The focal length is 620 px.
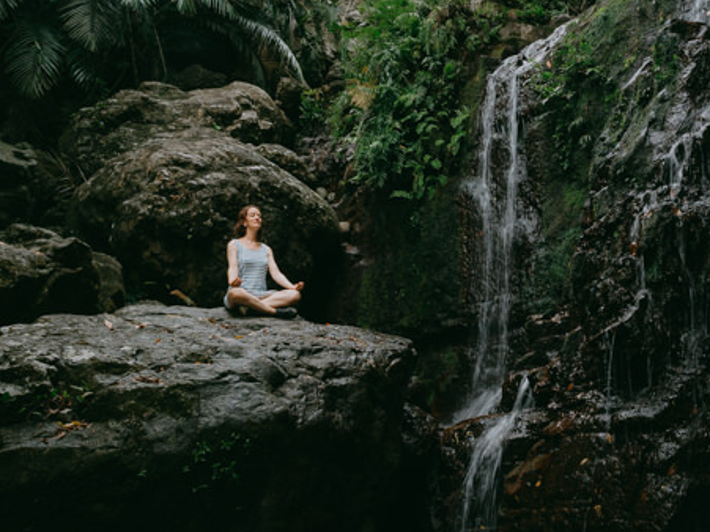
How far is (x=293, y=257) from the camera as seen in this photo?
30.2 ft

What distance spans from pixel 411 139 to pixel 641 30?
134 inches

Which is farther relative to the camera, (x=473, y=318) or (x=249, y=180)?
(x=249, y=180)

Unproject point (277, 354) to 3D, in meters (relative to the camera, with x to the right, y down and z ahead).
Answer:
(-0.59, 0.78, 5.35)

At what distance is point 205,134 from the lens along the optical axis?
1037 centimetres

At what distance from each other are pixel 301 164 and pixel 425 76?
2604 mm

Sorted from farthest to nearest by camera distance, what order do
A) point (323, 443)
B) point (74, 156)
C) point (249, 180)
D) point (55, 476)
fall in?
point (74, 156), point (249, 180), point (323, 443), point (55, 476)

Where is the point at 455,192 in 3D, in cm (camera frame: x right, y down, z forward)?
(144, -96, 846)

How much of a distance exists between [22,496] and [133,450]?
0.64m

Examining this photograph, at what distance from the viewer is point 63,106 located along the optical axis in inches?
511

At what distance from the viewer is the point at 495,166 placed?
26.4ft

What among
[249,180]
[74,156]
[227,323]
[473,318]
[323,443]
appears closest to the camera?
[323,443]

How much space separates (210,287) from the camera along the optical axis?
346 inches

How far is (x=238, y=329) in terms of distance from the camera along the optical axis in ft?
19.1

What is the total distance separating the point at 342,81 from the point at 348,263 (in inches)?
197

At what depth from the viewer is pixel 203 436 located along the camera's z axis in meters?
4.54

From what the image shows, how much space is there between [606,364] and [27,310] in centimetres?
533

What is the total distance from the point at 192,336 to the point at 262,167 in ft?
14.6

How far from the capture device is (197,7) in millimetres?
13512

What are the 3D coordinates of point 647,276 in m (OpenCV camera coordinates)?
(2.35, 0.08, 4.58)

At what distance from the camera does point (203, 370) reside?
495 centimetres

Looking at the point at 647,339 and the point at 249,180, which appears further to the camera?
the point at 249,180
